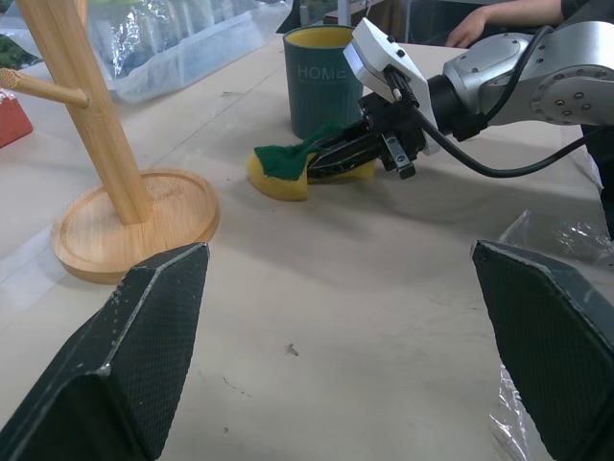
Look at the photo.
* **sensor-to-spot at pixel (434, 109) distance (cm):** 27.7
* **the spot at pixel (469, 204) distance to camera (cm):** 29.9
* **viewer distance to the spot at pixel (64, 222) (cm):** 28.7
